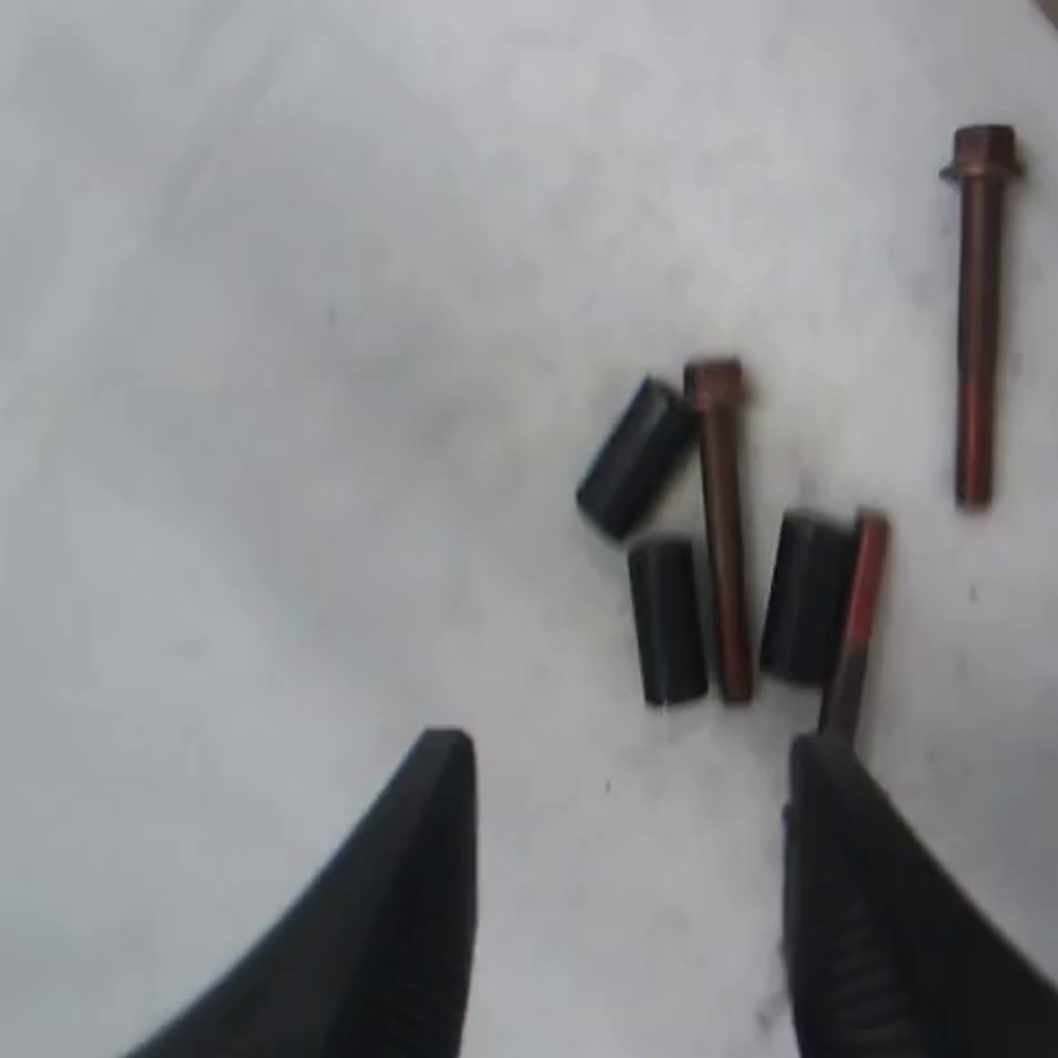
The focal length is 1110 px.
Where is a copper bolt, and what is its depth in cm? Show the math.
Position in the image: (714, 387)
Opposite edges: (713, 358), (724, 696)
Size in the image = √((724 − 713)² + (696 − 358)²) = 338 px
Actual size ≈ 8.0 cm
Depth = focal length × actual size / size in the image = 1110 × 8.0 / 338 = 26.3 cm
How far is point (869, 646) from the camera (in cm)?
25.9
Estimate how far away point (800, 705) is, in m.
0.27
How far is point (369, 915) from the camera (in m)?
0.09
